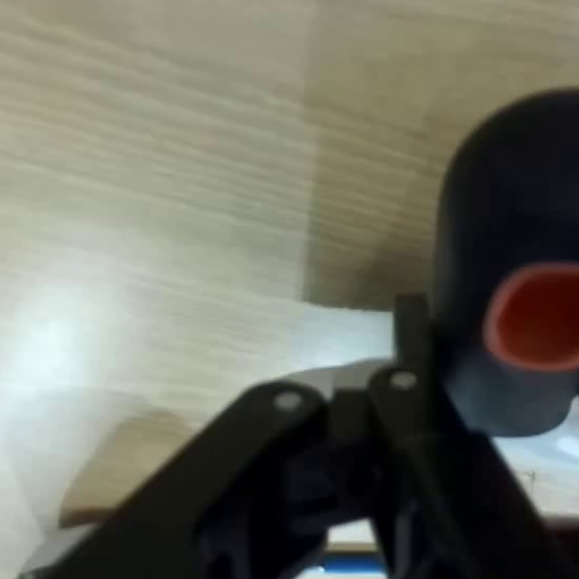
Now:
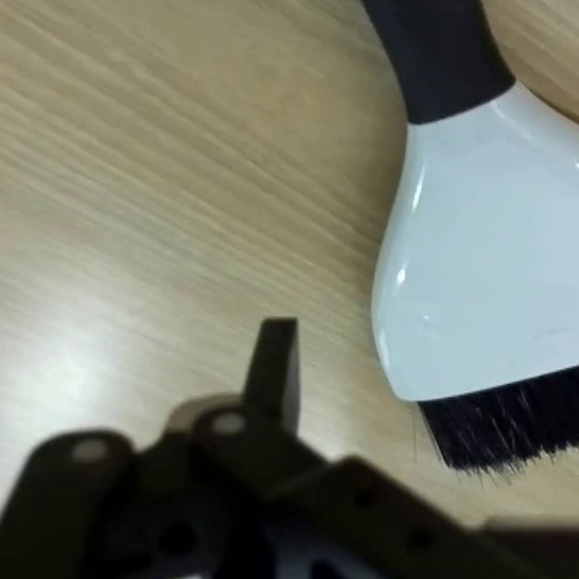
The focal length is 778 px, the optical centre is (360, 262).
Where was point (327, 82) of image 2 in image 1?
[427, 54]
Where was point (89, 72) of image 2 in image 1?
[231, 110]
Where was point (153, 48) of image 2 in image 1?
[273, 73]
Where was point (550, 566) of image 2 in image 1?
on the gripper
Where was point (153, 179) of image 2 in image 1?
[308, 186]
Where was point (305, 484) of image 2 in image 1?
on the gripper
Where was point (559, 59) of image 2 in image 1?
out of view
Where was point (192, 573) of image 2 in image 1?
on the gripper
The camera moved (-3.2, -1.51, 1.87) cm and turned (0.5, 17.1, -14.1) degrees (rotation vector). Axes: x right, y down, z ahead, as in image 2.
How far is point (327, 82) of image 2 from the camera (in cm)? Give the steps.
Same point in image 1: (427, 54)
Lens distortion: small
Corrected for the turn = (427, 54) rotated by (-0.5, -17.1, 14.1) degrees = (244, 53)
Disparity in x = 244 - 327 = -83 px
Pixels from centre = 244 - 360 = -116 px
Depth = (focal length · move right - pixels from centre · move ahead) / disparity = (778 · (-3.2) - (-116) · 1.87) / (-83) = (-2489.6 - (-216.92)) / (-83) = -2272.68 / (-83) = 27.4 cm
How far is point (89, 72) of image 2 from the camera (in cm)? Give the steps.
Same point in image 1: (231, 110)
Lens distortion: small
Corrected for the turn = (231, 110) rotated by (-0.5, -17.1, 14.1) degrees = (21, 44)
Disparity in x = 21 - 89 = -68 px
Pixels from centre = 21 - 360 = -339 px
Depth = (focal length · move right - pixels from centre · move ahead) / disparity = (778 · (-3.2) - (-339) · 1.87) / (-68) = (-2489.6 - (-633.93)) / (-68) = -1855.67 / (-68) = 27.3 cm
